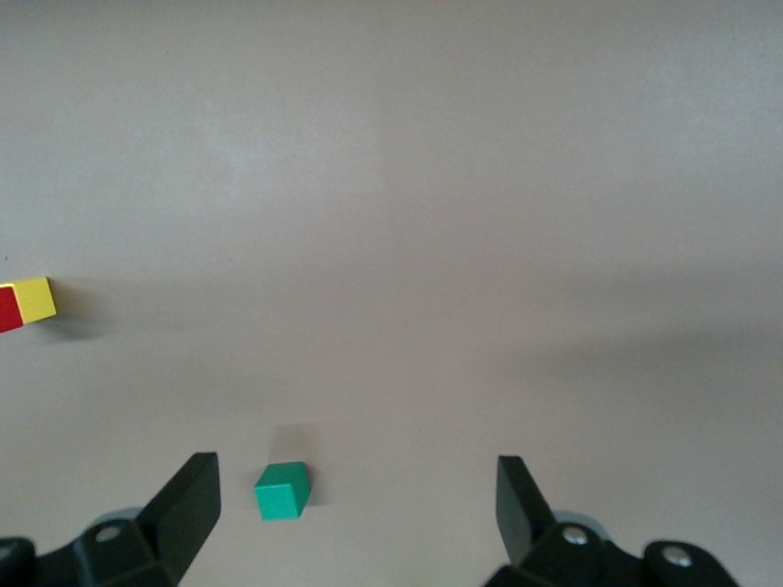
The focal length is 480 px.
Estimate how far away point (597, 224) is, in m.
0.508
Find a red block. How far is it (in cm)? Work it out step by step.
Position in the image: (7, 308)
Opposite edges: (11, 287), (11, 329)
Size in the image = 329 - 287 = 42 px
Physical size: about 4.8 cm
Depth = focal length * physical size / size in the image = 480 * 4.8 / 42 = 54.9 cm
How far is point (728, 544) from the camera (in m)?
0.573
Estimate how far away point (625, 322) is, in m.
0.527
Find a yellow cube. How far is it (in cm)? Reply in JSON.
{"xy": [34, 299], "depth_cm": 56.6}
